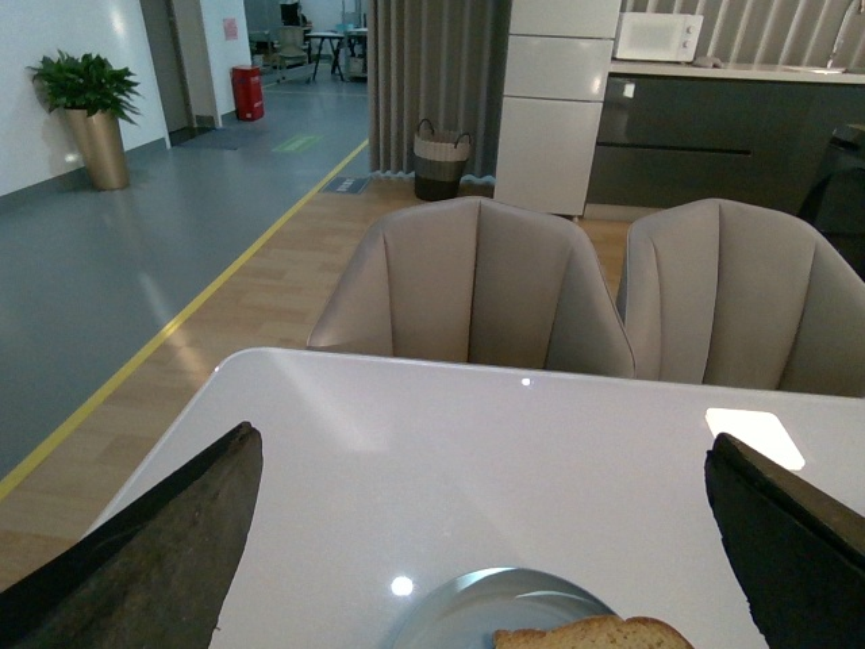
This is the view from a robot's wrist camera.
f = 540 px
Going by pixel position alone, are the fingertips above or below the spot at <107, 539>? above
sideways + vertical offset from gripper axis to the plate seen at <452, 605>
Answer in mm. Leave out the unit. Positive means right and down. [8, 336]
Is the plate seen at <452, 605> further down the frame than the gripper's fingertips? yes
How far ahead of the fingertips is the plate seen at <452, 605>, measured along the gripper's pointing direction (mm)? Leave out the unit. 187
